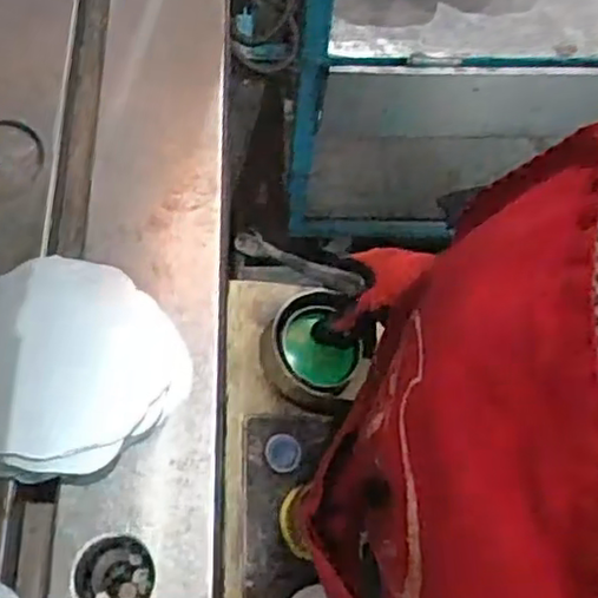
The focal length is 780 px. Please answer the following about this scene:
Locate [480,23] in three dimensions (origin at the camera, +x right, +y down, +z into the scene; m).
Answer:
(0.255, -0.390, 1.103)

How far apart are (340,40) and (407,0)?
0.460 feet

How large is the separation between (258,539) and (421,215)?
3.617 ft

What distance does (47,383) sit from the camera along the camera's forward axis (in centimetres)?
53.9

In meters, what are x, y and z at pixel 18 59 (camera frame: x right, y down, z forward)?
(-0.253, -0.215, 0.668)

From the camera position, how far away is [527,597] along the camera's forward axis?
0.874 ft

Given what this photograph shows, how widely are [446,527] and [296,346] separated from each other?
424 mm

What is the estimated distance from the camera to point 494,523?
28.1 centimetres

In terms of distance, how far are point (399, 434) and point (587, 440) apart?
0.081m

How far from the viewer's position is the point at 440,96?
113.4 centimetres

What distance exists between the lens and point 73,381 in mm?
546

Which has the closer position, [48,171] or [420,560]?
[420,560]

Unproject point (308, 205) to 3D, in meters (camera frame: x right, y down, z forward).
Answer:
(0.018, -0.189, 1.578)

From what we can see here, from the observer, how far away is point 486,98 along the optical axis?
3.767 feet

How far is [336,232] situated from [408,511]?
1276 millimetres

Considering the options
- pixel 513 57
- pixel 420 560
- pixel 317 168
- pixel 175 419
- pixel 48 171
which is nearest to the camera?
pixel 420 560

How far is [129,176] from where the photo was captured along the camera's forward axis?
651mm

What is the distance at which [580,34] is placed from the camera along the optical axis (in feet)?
3.567

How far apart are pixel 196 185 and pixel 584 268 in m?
0.417

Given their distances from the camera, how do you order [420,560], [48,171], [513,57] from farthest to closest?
1. [513,57]
2. [48,171]
3. [420,560]

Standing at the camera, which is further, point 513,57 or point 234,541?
point 513,57

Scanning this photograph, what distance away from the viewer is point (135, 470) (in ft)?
1.804
